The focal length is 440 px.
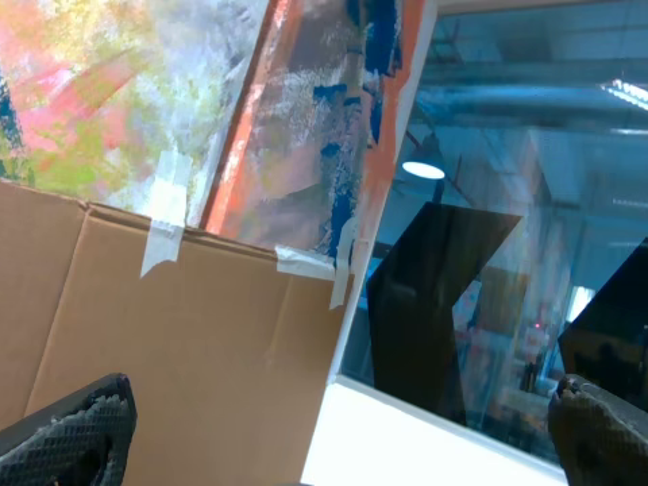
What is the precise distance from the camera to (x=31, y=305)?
1.509ft

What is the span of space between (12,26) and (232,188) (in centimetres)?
30.6

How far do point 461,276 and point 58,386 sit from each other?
2.266 feet

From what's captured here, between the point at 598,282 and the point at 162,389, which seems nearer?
the point at 162,389

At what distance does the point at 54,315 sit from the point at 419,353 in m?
0.657

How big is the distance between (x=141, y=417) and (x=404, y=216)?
627 mm

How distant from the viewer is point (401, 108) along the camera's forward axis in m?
0.966

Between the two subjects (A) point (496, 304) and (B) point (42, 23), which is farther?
(A) point (496, 304)

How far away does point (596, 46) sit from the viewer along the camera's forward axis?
797 millimetres

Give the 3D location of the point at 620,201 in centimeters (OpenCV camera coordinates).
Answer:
(52.0, -7.3, 74.6)

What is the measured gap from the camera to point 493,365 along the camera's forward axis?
815 millimetres

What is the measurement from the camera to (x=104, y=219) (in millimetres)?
504

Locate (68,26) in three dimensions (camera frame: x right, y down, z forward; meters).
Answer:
(-0.257, -0.218, 0.446)

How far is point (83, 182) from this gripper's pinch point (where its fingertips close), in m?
0.480

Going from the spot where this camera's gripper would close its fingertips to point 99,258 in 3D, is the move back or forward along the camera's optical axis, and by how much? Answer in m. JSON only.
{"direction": "forward", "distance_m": 0.412}

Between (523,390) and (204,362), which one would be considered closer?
(204,362)

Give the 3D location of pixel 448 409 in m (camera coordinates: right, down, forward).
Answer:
(0.244, 0.326, 0.846)

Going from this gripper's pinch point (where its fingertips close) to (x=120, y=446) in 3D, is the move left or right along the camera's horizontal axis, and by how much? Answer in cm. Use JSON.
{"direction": "left", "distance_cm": 4.5}

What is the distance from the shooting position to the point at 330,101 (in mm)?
777

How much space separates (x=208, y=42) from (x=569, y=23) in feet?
2.276

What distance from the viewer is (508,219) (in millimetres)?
838

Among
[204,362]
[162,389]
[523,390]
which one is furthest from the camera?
[523,390]

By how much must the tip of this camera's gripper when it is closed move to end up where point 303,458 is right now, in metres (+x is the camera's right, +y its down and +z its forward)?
(-0.046, 0.420, 0.826)

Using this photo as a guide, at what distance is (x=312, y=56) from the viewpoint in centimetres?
72.1

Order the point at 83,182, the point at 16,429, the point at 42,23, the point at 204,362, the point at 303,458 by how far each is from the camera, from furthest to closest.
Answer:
the point at 303,458
the point at 204,362
the point at 83,182
the point at 42,23
the point at 16,429

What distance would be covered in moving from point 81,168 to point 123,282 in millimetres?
142

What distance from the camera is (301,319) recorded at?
83.0cm
